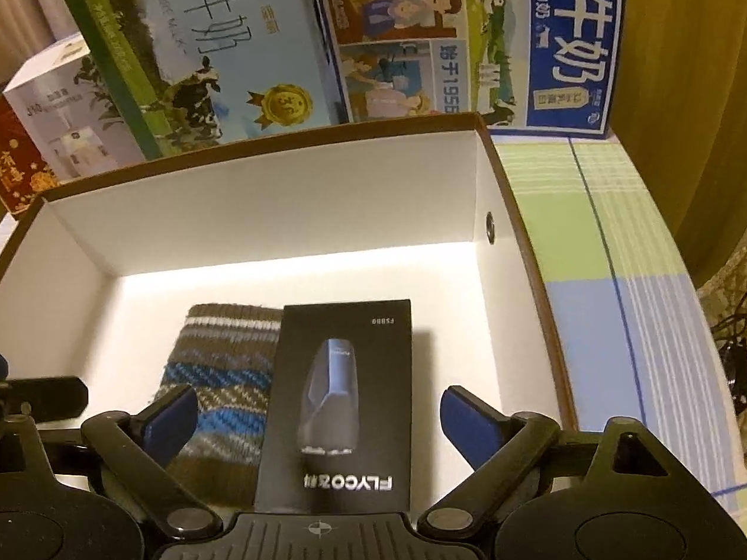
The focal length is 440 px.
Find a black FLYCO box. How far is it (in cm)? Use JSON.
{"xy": [335, 454], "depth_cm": 21.0}
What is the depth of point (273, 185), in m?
0.295
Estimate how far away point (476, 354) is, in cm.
27.4
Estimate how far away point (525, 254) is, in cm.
18.1
